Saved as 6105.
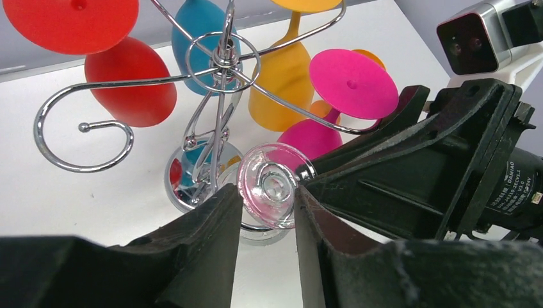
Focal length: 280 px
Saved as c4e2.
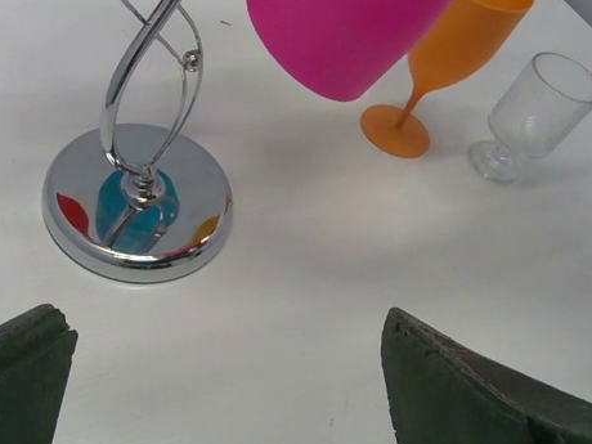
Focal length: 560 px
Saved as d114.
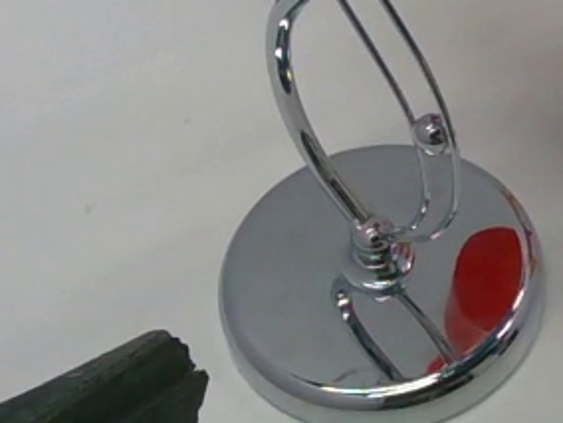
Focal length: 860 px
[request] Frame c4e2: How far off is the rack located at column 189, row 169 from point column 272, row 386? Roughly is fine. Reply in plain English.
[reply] The distance is about 19 centimetres.
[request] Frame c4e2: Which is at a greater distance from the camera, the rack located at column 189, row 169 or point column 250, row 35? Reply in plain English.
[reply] I think point column 250, row 35.
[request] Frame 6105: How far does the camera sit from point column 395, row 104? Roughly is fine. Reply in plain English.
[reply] Approximately 22 centimetres.
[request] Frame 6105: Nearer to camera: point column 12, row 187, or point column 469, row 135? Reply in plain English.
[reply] The nearer one is point column 469, row 135.
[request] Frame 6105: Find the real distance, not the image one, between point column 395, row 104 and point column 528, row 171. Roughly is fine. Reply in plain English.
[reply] The distance is about 9 centimetres.
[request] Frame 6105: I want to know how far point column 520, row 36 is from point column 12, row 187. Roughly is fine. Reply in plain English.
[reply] The distance is about 62 centimetres.
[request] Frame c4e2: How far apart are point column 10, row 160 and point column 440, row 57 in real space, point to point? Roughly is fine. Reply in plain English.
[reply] Looks like 36 centimetres.
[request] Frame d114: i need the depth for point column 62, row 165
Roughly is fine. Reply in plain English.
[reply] It's about 49 centimetres away.
